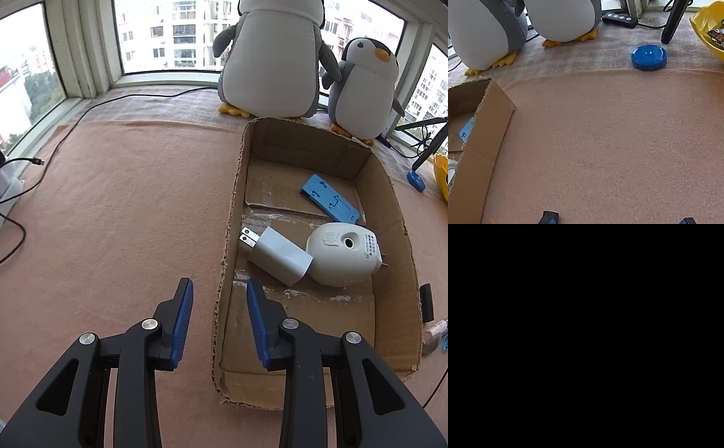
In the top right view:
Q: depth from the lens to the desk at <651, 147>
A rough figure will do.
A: 22 cm
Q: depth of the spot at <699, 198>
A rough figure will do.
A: 17 cm
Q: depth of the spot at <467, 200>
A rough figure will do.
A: 22 cm
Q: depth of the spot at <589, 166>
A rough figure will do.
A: 23 cm
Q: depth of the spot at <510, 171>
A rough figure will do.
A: 26 cm
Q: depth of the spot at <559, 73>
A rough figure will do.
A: 34 cm
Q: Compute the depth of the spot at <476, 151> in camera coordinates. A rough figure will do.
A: 24 cm
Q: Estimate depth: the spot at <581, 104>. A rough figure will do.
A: 29 cm
